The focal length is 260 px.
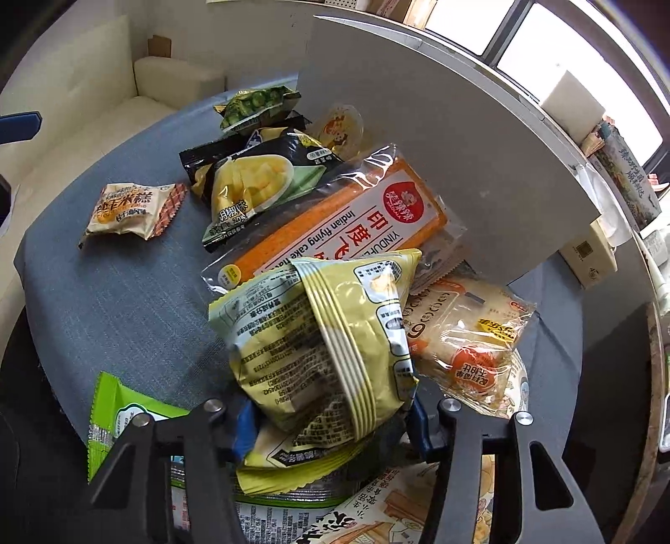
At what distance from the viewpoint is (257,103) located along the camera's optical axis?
5.74 inches

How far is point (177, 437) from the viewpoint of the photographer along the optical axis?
62 mm

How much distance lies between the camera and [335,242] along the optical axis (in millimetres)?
134

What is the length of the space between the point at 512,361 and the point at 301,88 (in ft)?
0.990

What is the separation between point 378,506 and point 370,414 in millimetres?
47

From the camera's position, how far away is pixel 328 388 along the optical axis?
7.8 centimetres

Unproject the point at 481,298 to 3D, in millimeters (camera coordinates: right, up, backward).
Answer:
(87, -5, -130)

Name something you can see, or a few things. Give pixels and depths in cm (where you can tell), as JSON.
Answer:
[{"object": "black chip bag", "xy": [247, 184], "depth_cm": 13.2}, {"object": "bright green packet", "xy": [123, 420]}, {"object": "pale yellow-green packet", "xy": [318, 335], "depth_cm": 8.1}, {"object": "orange flying cake pack", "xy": [348, 222], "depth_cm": 13.6}, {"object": "bread packet", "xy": [469, 339], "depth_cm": 11.0}]

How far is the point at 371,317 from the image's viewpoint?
80 millimetres

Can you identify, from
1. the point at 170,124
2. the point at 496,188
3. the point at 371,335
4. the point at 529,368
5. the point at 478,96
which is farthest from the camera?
the point at 170,124

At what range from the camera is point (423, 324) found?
127 mm

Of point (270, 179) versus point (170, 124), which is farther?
point (170, 124)

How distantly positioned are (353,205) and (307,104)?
175 millimetres

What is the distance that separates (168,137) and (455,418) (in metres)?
0.303

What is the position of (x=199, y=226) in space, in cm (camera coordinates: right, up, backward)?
(-8.9, 4.3, -15.5)

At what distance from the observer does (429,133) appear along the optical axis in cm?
15.3

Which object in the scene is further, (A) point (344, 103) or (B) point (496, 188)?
(A) point (344, 103)

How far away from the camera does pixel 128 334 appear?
0.117m
